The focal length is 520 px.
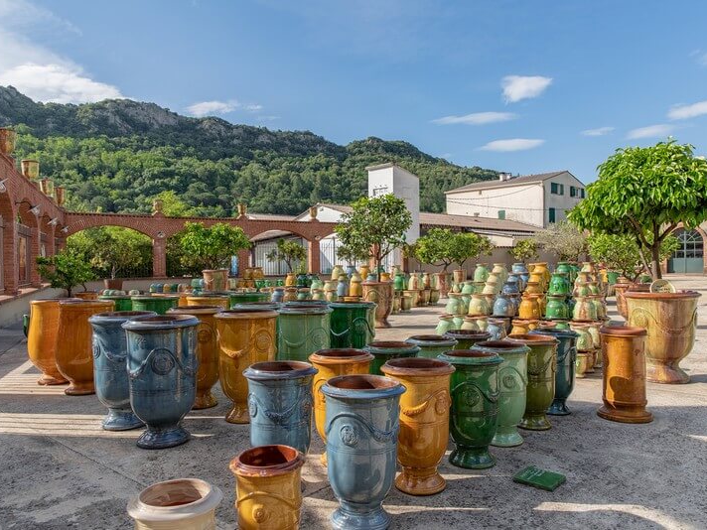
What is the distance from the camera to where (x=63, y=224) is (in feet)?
67.7

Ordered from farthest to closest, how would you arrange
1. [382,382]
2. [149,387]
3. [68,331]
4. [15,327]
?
[15,327]
[68,331]
[149,387]
[382,382]

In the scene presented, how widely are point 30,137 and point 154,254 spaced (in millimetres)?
30329

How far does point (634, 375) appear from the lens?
15.6 feet

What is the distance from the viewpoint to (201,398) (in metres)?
5.42

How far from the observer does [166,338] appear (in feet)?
13.7

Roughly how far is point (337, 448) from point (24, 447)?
297 centimetres

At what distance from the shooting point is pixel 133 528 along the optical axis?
9.75 feet

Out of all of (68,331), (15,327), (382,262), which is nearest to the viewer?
(68,331)

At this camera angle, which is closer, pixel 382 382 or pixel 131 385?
pixel 382 382

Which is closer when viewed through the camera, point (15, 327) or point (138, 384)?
point (138, 384)

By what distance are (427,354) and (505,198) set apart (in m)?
42.8

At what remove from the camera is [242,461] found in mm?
2838

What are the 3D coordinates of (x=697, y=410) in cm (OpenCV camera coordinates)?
(344, 146, 510)

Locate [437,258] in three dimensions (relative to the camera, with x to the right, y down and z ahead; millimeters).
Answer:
(3385, -261, 20827)

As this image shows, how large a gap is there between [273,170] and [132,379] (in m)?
52.7

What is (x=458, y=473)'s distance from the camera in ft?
12.0

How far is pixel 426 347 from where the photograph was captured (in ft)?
14.1

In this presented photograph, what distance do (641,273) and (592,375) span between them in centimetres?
1535

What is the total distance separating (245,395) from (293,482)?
2151mm

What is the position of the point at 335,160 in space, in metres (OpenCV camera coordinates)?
(-2.18, -12.59, 62.53)

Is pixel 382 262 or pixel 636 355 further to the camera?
pixel 382 262

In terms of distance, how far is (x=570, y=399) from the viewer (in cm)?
561
